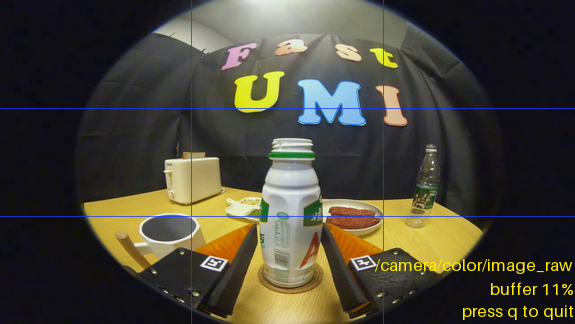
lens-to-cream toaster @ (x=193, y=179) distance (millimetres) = 378
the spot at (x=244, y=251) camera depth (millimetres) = 92
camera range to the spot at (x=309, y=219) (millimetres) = 103
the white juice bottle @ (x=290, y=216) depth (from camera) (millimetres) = 99
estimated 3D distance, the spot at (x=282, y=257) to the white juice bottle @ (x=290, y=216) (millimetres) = 49
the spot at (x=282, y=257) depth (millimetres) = 103
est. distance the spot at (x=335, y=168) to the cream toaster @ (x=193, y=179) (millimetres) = 571
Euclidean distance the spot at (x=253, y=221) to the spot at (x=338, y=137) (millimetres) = 534
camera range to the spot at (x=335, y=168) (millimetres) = 651
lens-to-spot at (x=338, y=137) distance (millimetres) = 632
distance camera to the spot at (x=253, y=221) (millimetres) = 301
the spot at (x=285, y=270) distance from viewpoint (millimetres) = 105
